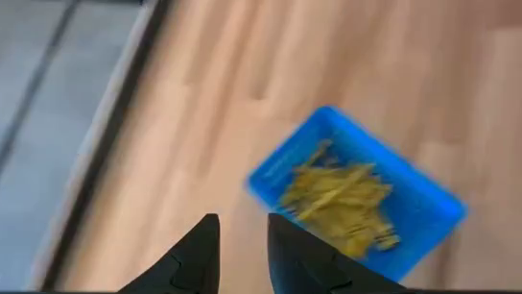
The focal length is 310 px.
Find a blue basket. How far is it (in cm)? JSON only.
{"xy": [265, 188], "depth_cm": 31.8}
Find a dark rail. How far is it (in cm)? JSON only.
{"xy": [111, 110], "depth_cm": 42.9}
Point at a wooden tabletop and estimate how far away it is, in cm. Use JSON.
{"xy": [225, 107], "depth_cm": 40.0}
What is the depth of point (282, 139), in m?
0.37
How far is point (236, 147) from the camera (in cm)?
38.1
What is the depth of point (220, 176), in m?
0.38
